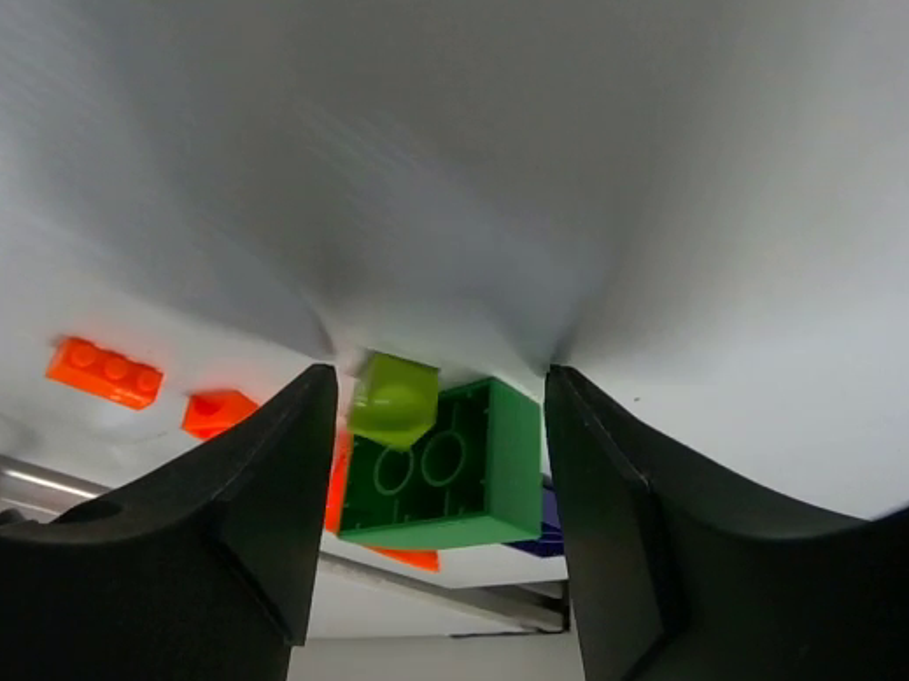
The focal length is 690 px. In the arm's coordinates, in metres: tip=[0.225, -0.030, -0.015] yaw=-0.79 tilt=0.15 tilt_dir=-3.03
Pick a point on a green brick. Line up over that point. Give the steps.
Green brick: pixel (393, 410)
Going straight down, the gripper lands at: (437, 378)
Gap right in the picture ~ -0.009 m
Gap up in the picture ~ -0.002 m
Picture right, in the arm's axes = (cos(yaw), sin(yaw)) = (cos(-0.79), sin(-0.79)) = (0.704, -0.710)
Picture up, in the arm's axes = (-sin(yaw), cos(yaw)) = (0.710, 0.704)
Move = gap right * picture right + gap up * picture up = -0.009 * (0.704, -0.710) + (-0.002) * (0.710, 0.704) = (-0.008, 0.005) m
Goal = tip + move = (0.225, -0.030) + (-0.008, 0.005) = (0.217, -0.025) m
Distance to move = sqrt((-0.008)**2 + 0.005**2) = 0.009 m
Already lined up (within 0.02 m)? 0.009 < 0.02, so yes
